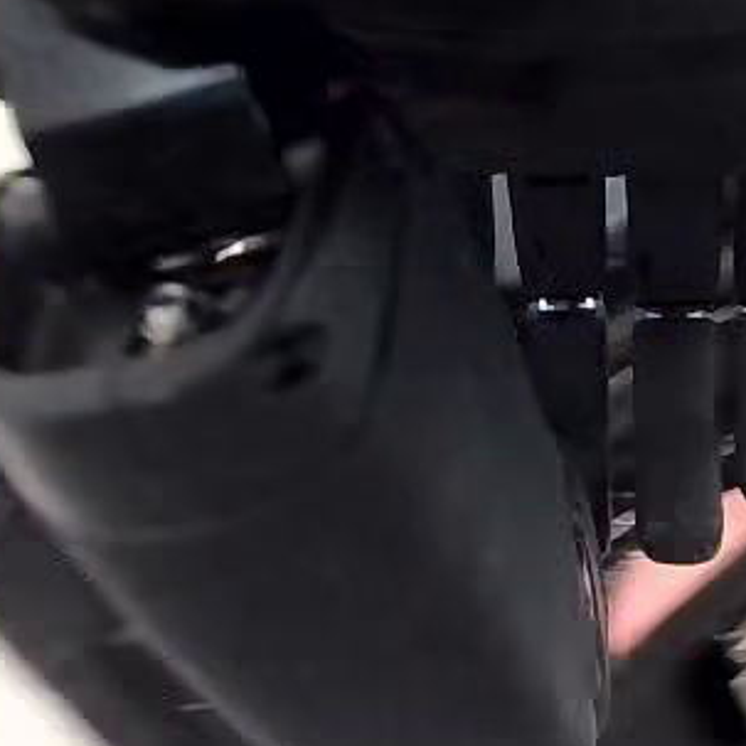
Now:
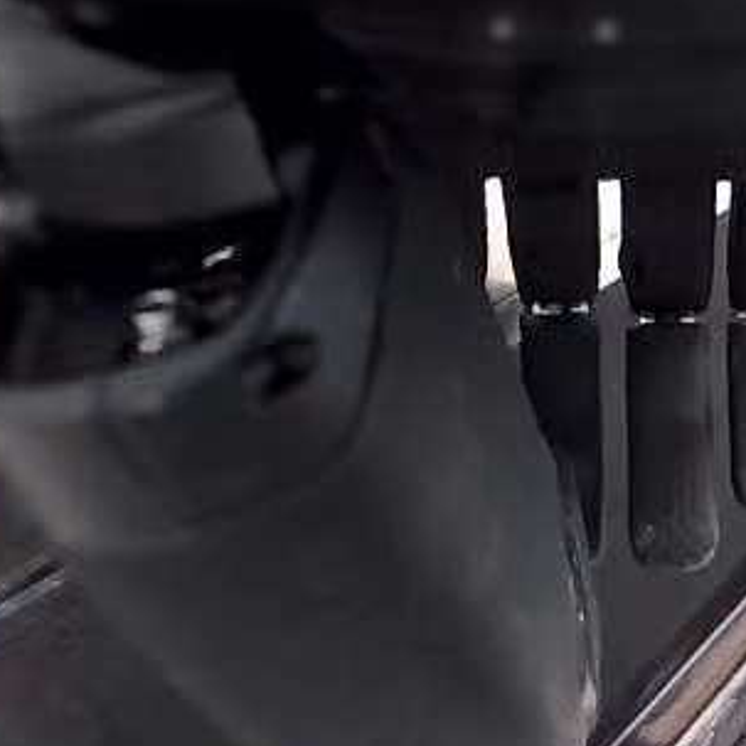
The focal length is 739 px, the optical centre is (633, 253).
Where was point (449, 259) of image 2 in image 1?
on the gripper
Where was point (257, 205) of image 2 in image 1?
on the gripper
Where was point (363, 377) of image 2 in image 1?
on the gripper
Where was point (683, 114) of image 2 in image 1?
on the gripper
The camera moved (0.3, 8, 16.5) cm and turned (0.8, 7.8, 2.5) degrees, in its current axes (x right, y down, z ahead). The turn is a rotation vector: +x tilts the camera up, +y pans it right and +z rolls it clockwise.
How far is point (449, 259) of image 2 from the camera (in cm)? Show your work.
Match in image 1: it moves with the camera, so can't triangulate
Depth ≈ 6.1 cm
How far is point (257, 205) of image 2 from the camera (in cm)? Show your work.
Match in image 1: it moves with the camera, so can't triangulate
Depth ≈ 5.2 cm
